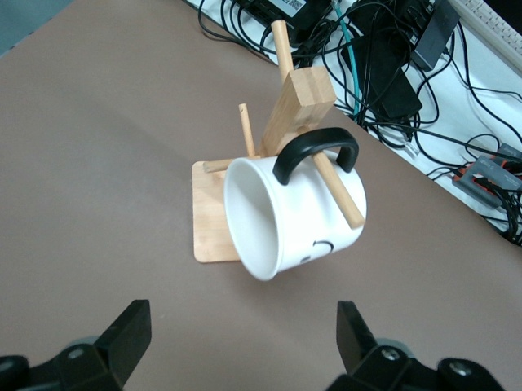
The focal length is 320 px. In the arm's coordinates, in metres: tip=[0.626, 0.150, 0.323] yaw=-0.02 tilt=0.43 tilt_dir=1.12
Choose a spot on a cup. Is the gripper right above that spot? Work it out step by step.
Cup: at (294, 212)
Where the gripper would land: (217, 304)
Error right in the image ≈ 0.037 m
Error up in the image ≈ 0.065 m
Image right, in the arm's axes = (cos(yaw), sin(yaw)) = (cos(-0.02), sin(-0.02)) = (1.000, -0.020)
Image up, in the arm's axes = (-sin(yaw), cos(yaw)) = (0.020, 1.000)
Move = error right · image right + error up · image up = 0.037 · (1.000, -0.020) + 0.065 · (0.020, 1.000) = (0.038, 0.064) m
Target = tip + move = (0.626, 0.150) + (0.038, 0.064) = (0.664, 0.214) m
Distance to move = √(0.038² + 0.064²) = 0.074 m
Lined up (within 0.02 m)? 0.074 ≥ 0.02, so no
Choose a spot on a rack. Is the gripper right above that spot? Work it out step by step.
Rack: at (298, 102)
Where the gripper would land: (217, 304)
Error right in the image ≈ 0.031 m
Error up in the image ≈ 0.123 m
Image right, in the arm's axes = (cos(yaw), sin(yaw)) = (cos(-0.02), sin(-0.02)) = (1.000, -0.020)
Image up, in the arm's axes = (-sin(yaw), cos(yaw)) = (0.020, 1.000)
Move = error right · image right + error up · image up = 0.031 · (1.000, -0.020) + 0.123 · (0.020, 1.000) = (0.033, 0.122) m
Target = tip + move = (0.626, 0.150) + (0.033, 0.122) = (0.659, 0.272) m
Distance to move = √(0.033² + 0.122²) = 0.126 m
Lined up (within 0.02 m)? 0.126 ≥ 0.02, so no
